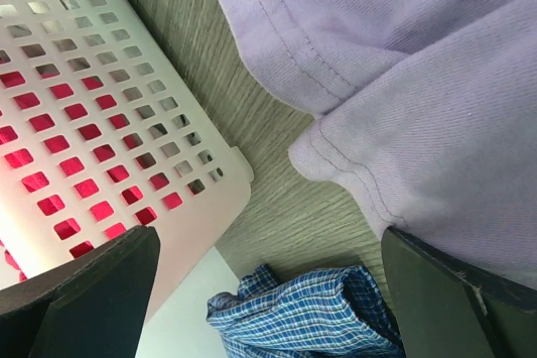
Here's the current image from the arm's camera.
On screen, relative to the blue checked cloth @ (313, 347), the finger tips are higher.
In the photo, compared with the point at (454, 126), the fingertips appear lower.
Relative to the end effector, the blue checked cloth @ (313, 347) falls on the right.
